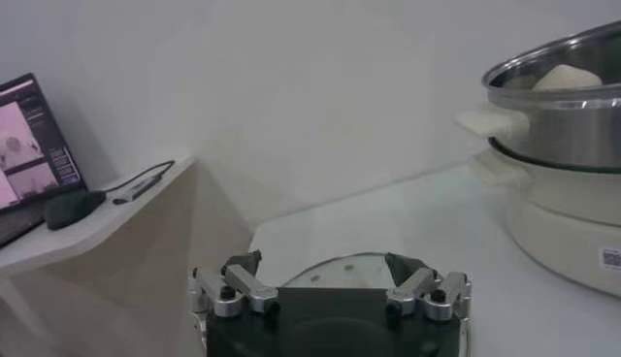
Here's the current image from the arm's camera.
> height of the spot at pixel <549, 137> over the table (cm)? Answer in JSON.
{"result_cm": 18.0}
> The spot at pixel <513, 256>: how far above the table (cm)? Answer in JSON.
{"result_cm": 0.0}
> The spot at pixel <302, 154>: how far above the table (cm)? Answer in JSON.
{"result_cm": 12.5}
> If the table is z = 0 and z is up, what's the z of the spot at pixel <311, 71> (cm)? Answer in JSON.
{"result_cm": 28.0}
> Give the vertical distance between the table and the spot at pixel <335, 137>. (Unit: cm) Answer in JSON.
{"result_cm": 13.8}
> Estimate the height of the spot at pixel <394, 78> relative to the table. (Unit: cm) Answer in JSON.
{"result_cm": 21.5}
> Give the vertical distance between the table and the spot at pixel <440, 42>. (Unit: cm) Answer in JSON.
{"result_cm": 25.2}
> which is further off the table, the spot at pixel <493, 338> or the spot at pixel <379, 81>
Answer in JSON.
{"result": "spot at pixel <379, 81>"}
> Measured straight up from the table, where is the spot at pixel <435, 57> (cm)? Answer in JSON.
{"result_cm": 22.9}
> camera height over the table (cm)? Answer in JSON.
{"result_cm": 32.4}
